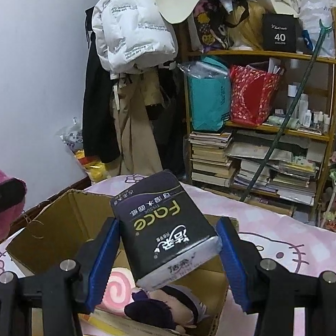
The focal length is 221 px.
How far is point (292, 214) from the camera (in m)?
0.925
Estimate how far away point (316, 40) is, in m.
0.603
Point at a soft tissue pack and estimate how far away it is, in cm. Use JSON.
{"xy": [165, 232], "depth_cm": 10.5}
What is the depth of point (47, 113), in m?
1.022
